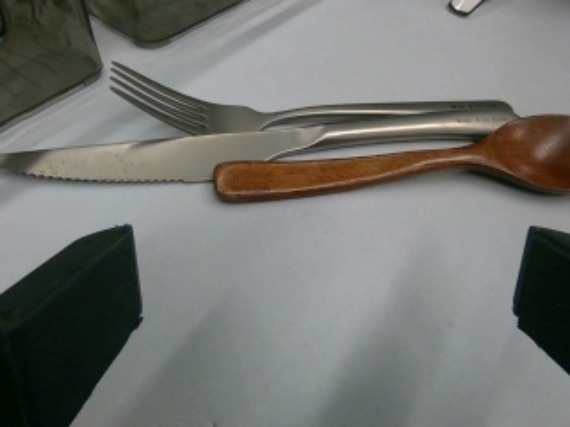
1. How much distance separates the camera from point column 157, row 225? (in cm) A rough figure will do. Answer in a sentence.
Point column 157, row 225 appears at a camera distance of 14 cm.
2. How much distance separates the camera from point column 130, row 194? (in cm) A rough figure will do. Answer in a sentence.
Point column 130, row 194 appears at a camera distance of 14 cm.
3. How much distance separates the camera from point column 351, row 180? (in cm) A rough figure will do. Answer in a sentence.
Point column 351, row 180 appears at a camera distance of 15 cm.
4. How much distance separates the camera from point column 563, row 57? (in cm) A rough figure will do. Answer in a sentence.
Point column 563, row 57 appears at a camera distance of 24 cm.
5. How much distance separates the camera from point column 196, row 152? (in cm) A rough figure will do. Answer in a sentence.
Point column 196, row 152 appears at a camera distance of 15 cm.
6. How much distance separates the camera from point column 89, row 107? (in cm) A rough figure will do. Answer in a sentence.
Point column 89, row 107 appears at a camera distance of 17 cm.
